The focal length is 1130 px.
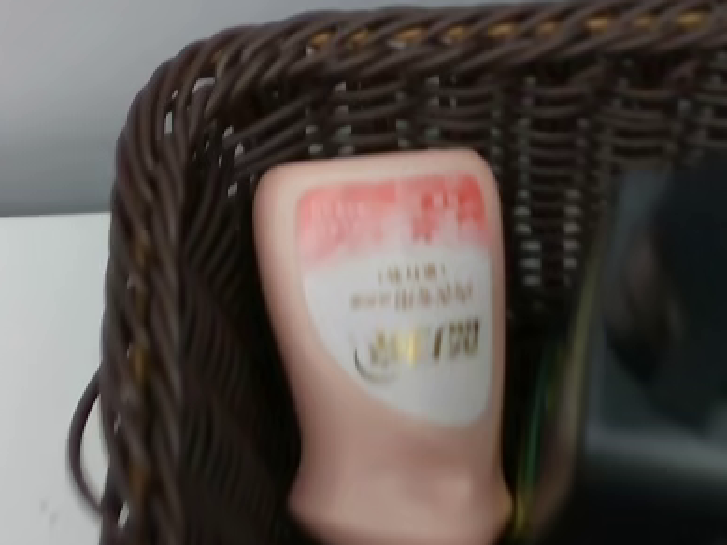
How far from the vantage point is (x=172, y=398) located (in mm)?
212

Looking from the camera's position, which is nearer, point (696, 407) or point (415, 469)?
point (696, 407)

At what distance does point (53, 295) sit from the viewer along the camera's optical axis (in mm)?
315

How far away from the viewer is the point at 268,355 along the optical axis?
278 mm

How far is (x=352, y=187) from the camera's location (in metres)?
0.243

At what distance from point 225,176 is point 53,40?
0.089m

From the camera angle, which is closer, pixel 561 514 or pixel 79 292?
pixel 561 514

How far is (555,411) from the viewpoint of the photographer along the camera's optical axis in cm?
21.1

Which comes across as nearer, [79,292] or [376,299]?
[376,299]

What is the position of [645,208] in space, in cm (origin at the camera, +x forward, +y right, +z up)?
(17.6, 4.4, 1.0)

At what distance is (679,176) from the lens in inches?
6.81

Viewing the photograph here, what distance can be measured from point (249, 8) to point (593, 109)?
0.328ft

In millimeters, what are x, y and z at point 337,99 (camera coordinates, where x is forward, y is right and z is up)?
(257, -6, 39)

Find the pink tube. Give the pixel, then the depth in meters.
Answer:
(395, 372), 0.240 meters

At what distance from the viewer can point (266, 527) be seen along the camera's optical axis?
0.255m

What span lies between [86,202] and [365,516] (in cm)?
16.8

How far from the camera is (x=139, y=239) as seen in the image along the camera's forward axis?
0.740 ft
